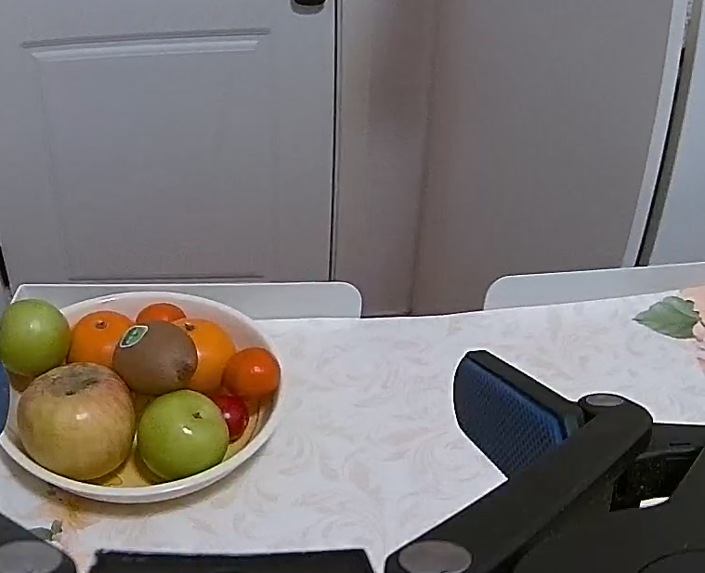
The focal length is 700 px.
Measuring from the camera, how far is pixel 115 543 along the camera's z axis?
0.37m

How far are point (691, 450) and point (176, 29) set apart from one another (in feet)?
4.28

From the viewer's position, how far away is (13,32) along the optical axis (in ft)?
3.87

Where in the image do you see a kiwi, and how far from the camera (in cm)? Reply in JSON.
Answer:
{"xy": [155, 358], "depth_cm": 39.4}

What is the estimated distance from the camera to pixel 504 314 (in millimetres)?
577

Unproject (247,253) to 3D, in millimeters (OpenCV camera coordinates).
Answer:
(-232, -74, 1531)

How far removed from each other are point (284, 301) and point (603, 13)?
444mm

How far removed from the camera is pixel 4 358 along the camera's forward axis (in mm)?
412

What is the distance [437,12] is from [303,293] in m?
0.91

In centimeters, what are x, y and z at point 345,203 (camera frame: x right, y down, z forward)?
(-1.3, -17.7, 149.3)

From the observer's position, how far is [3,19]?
1.16 m

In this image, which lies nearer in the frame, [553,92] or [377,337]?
[377,337]

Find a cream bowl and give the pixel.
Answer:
(253,447)

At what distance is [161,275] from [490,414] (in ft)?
4.84

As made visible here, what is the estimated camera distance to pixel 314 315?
21.82 inches

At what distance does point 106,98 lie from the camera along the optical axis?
1.29 meters

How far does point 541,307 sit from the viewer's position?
58.5 centimetres

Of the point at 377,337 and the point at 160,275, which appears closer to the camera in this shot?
the point at 377,337

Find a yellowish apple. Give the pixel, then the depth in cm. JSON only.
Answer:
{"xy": [76, 421], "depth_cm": 36.1}

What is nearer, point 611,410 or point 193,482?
point 611,410
